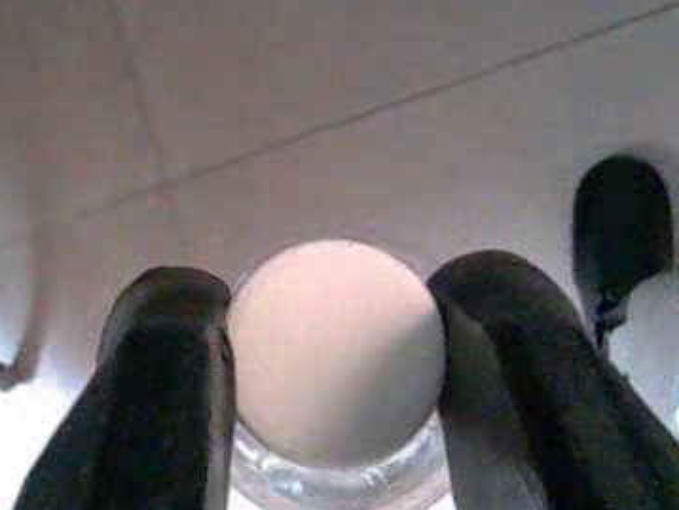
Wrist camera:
> Depth to point <12, 127>, please. (Unit: mm) Number only.
653
> Need depth of the round pale cap at <334, 351> from the camera. (Unit: mm) Number only.
90
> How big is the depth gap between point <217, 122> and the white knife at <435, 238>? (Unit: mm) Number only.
No white knife visible.
